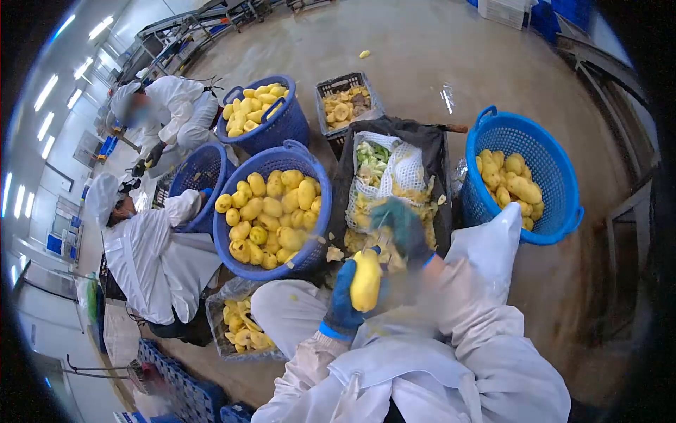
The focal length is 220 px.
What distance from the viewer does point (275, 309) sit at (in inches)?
17.25

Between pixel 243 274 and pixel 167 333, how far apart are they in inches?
25.06

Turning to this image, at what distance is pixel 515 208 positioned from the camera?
0.350 metres

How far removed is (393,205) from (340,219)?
0.348m

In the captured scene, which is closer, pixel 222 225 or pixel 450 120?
pixel 222 225

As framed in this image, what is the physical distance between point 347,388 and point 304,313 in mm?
254

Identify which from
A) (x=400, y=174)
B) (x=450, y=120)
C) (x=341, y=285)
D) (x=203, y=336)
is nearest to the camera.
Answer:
(x=341, y=285)

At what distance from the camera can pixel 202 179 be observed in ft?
3.403

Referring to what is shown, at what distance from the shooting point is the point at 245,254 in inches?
25.88

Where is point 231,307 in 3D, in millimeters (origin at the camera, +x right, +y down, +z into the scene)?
(-461, 396, 799)

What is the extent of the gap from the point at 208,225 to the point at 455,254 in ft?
2.887

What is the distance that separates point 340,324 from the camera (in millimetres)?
357

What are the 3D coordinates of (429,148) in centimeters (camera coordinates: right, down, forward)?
(28.3, -21.0, 61.0)

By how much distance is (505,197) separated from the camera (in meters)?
0.550

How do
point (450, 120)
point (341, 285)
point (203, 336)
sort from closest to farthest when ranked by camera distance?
point (341, 285) → point (203, 336) → point (450, 120)

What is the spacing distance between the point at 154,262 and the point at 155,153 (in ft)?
2.141

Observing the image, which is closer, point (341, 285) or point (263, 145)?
point (341, 285)

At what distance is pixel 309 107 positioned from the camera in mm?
1219

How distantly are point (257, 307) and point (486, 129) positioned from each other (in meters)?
0.866

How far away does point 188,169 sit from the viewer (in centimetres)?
93.1

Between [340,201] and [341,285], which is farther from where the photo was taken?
[340,201]

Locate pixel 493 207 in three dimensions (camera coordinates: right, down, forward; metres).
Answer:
(0.436, -0.024, 0.496)

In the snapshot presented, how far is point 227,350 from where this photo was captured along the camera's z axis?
684mm
